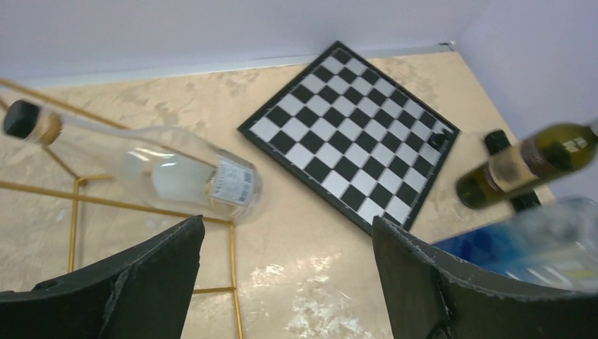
- pixel of the wine bottle: column 183, row 176
